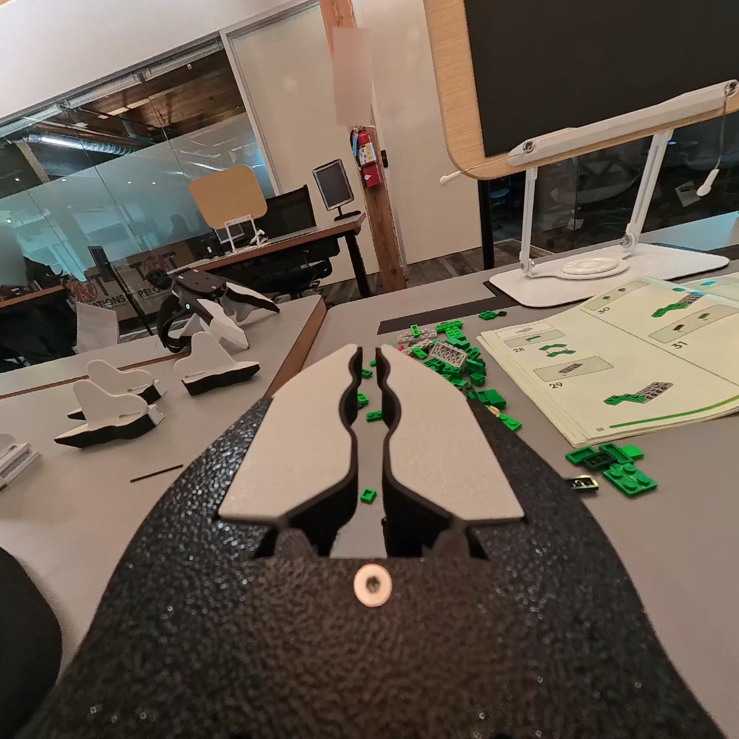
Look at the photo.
<question>So how far away from us is the spot at pixel (137, 300) in this picture in inches?</question>
<answer>171.3 inches</answer>
<question>Is the distance from the camera to the spot at pixel (163, 354) greater than the distance to the spot at pixel (462, 617)?</question>
<answer>Yes</answer>
<question>Between the spot at pixel (137, 300) and the spot at pixel (22, 380), what's the distance in inches?</question>
<answer>184.4 inches</answer>
<question>hey which is further back, the spot at pixel (79, 274) or the spot at pixel (319, 448)</question>
<answer>The spot at pixel (79, 274)</answer>
